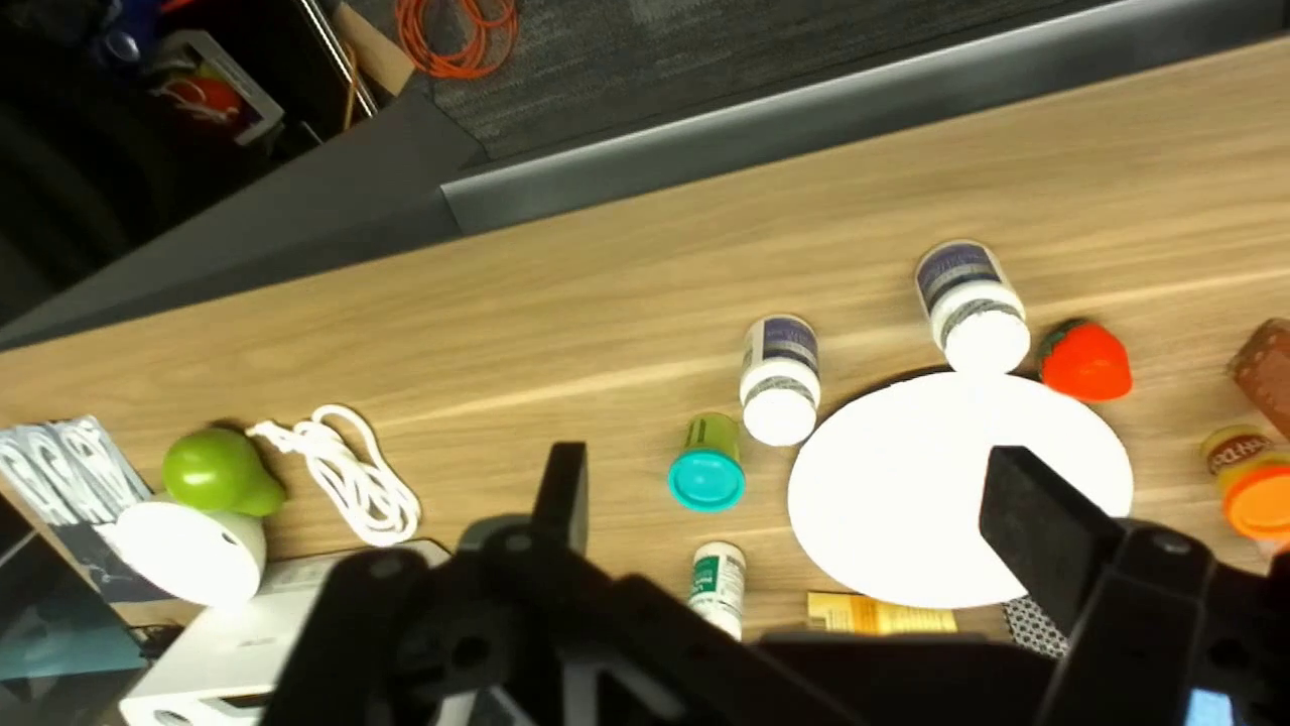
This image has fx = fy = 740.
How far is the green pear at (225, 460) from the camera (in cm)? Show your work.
Real size ≈ 6.2 cm
Endpoints: (220, 510), (229, 430)
Size in pixels = √((229 - 220)² + (510 - 430)²) = 81 px
Distance from the camera = focal length × real size / size in pixels = 740 × 6.2 / 81 = 56.6 cm
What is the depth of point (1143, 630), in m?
0.088
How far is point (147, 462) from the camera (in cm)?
64.2
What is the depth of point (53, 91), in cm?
99.0
